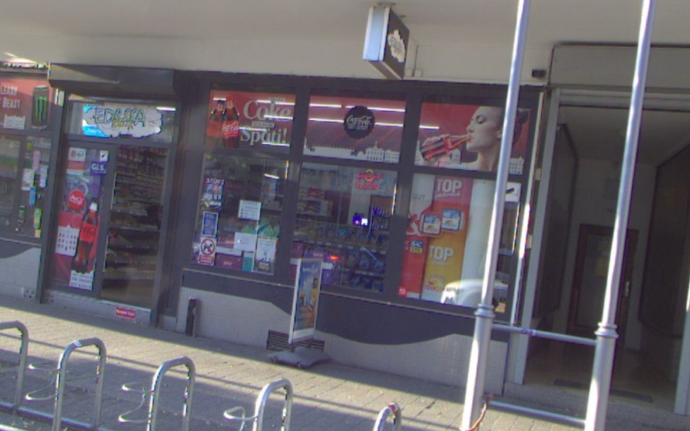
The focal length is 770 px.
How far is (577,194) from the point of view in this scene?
1359 cm

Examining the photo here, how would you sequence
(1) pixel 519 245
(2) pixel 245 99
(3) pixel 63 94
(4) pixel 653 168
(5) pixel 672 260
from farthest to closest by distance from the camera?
(4) pixel 653 168
(5) pixel 672 260
(3) pixel 63 94
(2) pixel 245 99
(1) pixel 519 245

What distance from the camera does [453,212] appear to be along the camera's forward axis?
28.5 ft

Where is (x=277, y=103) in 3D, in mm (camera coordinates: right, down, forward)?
(-844, -1321, 9432)

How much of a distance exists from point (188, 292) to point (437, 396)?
3557mm

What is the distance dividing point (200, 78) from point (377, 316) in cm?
372

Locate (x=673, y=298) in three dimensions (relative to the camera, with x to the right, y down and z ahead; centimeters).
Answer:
(443, 109, 1069)

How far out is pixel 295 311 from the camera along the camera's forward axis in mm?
8413

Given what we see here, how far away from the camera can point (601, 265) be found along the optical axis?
13721mm

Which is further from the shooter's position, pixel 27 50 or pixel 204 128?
pixel 27 50

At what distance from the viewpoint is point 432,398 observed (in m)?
7.86

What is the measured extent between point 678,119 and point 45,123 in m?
8.24

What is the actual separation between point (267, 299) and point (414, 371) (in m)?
1.98

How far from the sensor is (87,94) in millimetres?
10186

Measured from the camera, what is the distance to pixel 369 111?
8977 mm

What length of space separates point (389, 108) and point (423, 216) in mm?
1257

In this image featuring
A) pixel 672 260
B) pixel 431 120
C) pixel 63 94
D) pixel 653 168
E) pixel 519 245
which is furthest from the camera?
pixel 653 168

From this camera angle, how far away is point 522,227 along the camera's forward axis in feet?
27.2

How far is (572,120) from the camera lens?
10.0 metres

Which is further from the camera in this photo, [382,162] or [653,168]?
[653,168]

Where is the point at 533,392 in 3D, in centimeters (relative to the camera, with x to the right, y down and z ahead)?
(199, 182, 825)

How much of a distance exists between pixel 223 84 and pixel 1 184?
3871 millimetres

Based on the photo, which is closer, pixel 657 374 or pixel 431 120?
pixel 431 120
